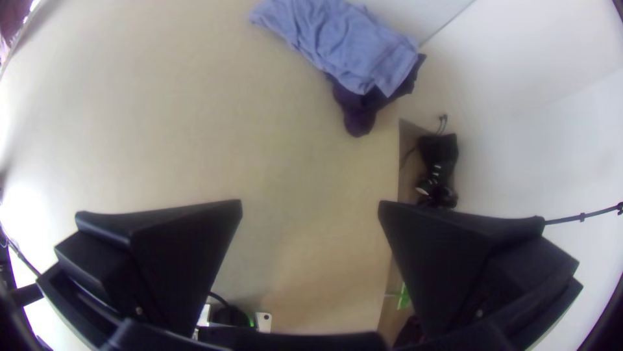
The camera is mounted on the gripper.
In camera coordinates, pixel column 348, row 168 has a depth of 358 millimeters.
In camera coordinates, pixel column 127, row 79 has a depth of 261 millimeters.
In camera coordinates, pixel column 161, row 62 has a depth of 289 millimeters.
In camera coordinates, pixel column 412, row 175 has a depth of 1531 millimeters.
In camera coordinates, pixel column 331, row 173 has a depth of 346 millimeters.
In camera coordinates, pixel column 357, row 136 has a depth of 369 millimeters.
